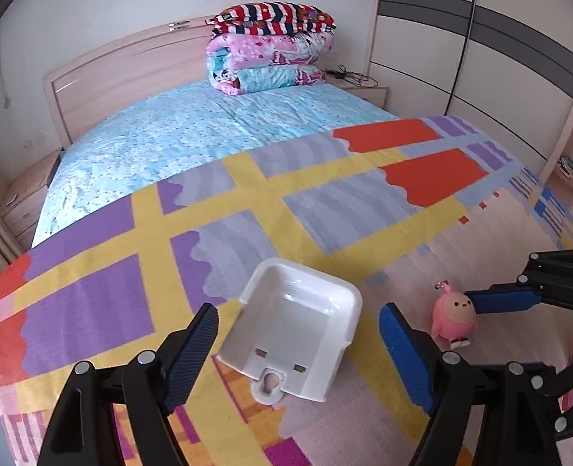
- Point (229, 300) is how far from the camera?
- Looks like 13.6 cm.
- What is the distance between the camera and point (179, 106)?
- Roughly 105.7 cm.
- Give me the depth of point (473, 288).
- It's about 14.2 cm away.
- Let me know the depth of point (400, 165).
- 23.1 cm or so.
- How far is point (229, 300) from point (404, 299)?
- Approximately 10.5 cm.
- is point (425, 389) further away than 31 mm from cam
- yes
